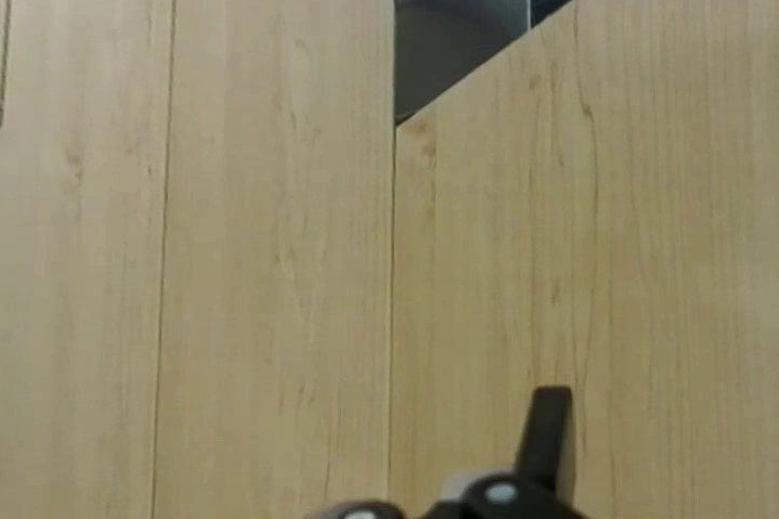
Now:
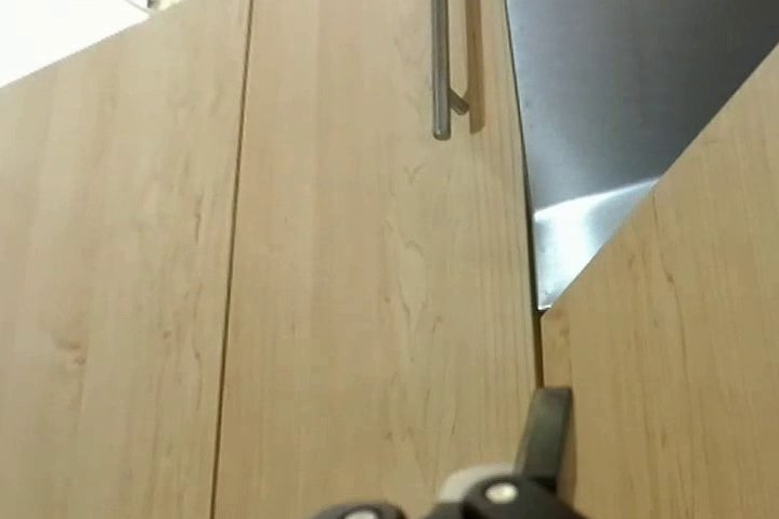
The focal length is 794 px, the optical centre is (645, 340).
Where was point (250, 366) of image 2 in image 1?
[183, 183]
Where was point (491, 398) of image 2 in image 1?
[354, 221]
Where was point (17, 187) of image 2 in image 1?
[40, 2]
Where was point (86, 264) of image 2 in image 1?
[81, 79]
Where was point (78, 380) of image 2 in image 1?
[78, 196]
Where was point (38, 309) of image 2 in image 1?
[55, 125]
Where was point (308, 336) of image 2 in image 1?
[222, 151]
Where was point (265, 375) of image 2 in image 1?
[193, 192]
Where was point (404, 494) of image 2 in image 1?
[285, 322]
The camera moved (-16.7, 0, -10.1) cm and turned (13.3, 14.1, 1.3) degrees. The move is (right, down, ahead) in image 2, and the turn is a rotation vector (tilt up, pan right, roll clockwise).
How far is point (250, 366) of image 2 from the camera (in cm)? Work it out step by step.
Match in image 1: (183, 183)
Lens distortion: small
Corrected for the turn = (183, 183) rotated by (-13.3, -14.1, -1.3) degrees = (-118, 372)
Shift in x = -118 - 250 = -368 px
Pixels from centre = -118 - 645 = -763 px
Depth = (focal length × move right - pixels from centre × move ahead) / shift = (794 × (-16.7) - (-763) × (-10.1)) / (-368) = (-13259.8 - 7706.3) / (-368) = -20966.1 / (-368) = 57.0 cm
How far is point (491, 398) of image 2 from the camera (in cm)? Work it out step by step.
Match in image 1: (354, 221)
Lens distortion: small
Corrected for the turn = (354, 221) rotated by (-13.3, -14.1, -1.3) degrees = (107, 414)
Shift in x = 107 - 491 = -384 px
Pixels from centre = 107 - 645 = -538 px
Depth = (focal length × move right - pixels from centre × move ahead) / shift = (794 × (-16.7) - (-538) × (-10.1)) / (-384) = (-13259.8 - 5433.8) / (-384) = -18693.6 / (-384) = 48.7 cm
